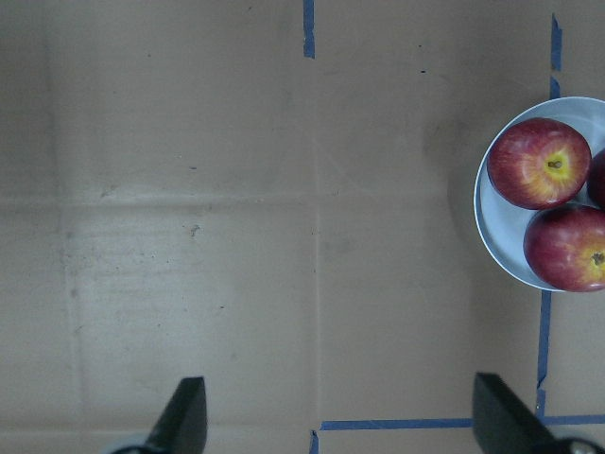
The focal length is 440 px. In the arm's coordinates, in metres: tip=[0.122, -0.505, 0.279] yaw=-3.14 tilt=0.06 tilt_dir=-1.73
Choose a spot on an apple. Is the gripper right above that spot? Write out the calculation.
Apple: pixel (539, 161)
Going straight down, the gripper lands at: (316, 273)
Error right in the image ≈ 0.180 m
Error up in the image ≈ 0.100 m
Image right, in the arm's axes = (cos(yaw), sin(yaw)) = (cos(-3.14), sin(-3.14)) = (-1.000, -0.002)
Image up, in the arm's axes = (-sin(yaw), cos(yaw)) = (0.002, -1.000)
Move = error right × image right + error up × image up = 0.180 × (-1.000, -0.002) + 0.100 × (0.002, -1.000) = (-0.180, -0.100) m
Goal = tip + move = (0.122, -0.505) + (-0.180, -0.100) = (-0.058, -0.605) m
Length of the move = √((-0.180)² + (-0.100)²) = 0.206 m
Lined up (within 0.02 m)? 0.206 ≥ 0.02, so no
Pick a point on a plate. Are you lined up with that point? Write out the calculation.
Plate: pixel (503, 221)
Going straight down, the gripper lands at: (316, 273)
Error right in the image ≈ 0.180 m
Error up in the image ≈ 0.049 m
Image right, in the arm's axes = (cos(yaw), sin(yaw)) = (cos(-3.14), sin(-3.14)) = (-1.000, -0.002)
Image up, in the arm's axes = (-sin(yaw), cos(yaw)) = (0.002, -1.000)
Move = error right × image right + error up × image up = 0.180 × (-1.000, -0.002) + 0.049 × (0.002, -1.000) = (-0.180, -0.049) m
Goal = tip + move = (0.122, -0.505) + (-0.180, -0.049) = (-0.058, -0.554) m
Length of the move = √((-0.180)² + (-0.049)²) = 0.187 m
Lined up (within 0.02 m)? 0.187 ≥ 0.02, so no
